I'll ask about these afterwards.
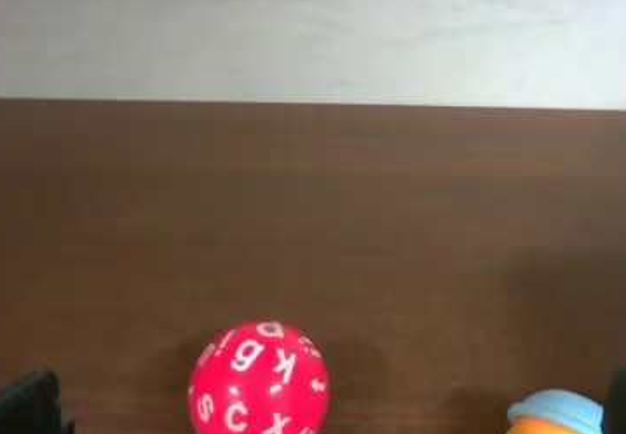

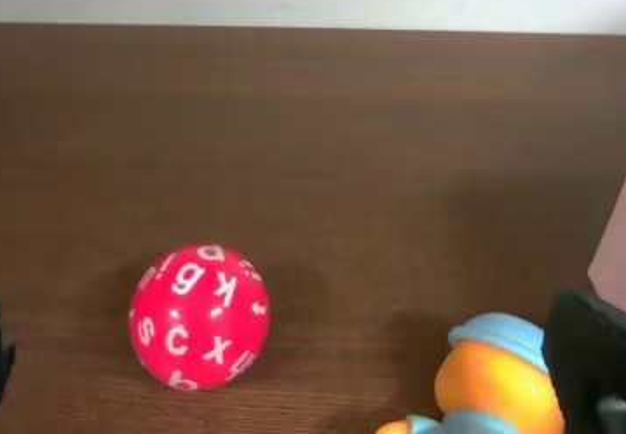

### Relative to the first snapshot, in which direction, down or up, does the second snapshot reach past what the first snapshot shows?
Down.

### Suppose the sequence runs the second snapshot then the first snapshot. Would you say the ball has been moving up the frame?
No.

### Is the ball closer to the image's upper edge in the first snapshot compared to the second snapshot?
No.

